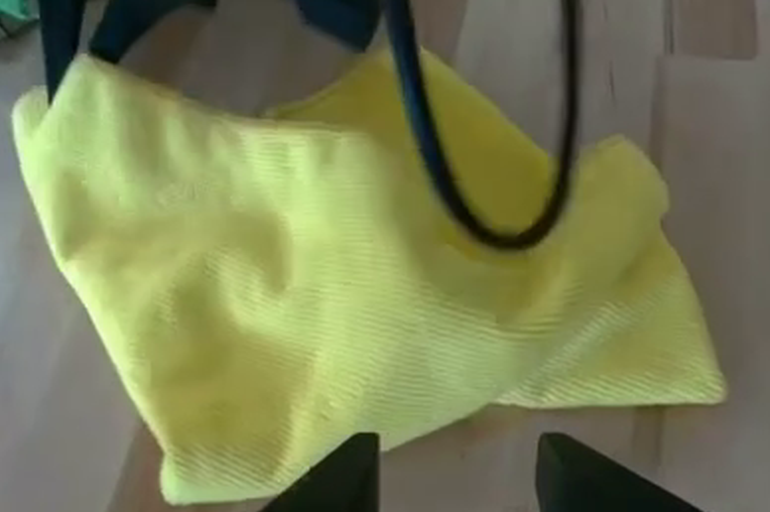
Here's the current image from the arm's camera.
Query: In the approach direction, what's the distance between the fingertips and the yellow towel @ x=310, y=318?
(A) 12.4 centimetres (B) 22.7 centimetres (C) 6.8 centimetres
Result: (A)
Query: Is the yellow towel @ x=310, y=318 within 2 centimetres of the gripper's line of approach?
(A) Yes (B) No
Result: (B)
